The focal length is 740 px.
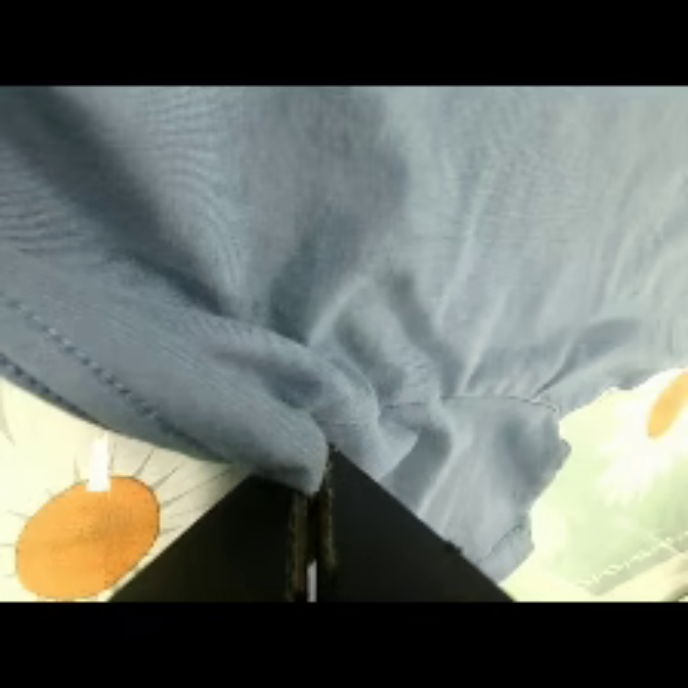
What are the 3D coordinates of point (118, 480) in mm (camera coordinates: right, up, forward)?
(-52, -32, 189)

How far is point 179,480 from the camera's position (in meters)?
0.202

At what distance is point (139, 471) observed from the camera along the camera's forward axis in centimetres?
19.2

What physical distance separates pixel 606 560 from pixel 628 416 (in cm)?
10.4

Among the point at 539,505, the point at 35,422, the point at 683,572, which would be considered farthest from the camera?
the point at 683,572

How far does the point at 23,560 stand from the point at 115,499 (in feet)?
0.085

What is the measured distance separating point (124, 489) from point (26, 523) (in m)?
0.025

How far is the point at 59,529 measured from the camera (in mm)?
184

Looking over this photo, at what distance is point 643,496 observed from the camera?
411mm

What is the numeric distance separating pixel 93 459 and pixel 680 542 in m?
0.425

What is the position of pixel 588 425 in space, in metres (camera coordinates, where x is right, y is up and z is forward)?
(0.121, -0.032, 0.334)

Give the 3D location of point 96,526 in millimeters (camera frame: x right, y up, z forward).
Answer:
(-58, -44, 190)

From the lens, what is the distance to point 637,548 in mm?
436

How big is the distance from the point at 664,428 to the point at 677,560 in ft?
0.481

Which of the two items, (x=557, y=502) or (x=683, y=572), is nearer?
(x=557, y=502)

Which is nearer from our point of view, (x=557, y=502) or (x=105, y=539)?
(x=105, y=539)

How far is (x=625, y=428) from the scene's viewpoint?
14.16 inches

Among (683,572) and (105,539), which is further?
(683,572)

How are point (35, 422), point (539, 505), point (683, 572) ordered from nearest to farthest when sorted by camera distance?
point (35, 422), point (539, 505), point (683, 572)

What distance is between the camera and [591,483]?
36.3 centimetres

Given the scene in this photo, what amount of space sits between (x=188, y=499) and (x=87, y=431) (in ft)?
0.133

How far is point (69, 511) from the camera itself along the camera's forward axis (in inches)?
7.23

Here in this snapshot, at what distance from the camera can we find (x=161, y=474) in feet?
0.646
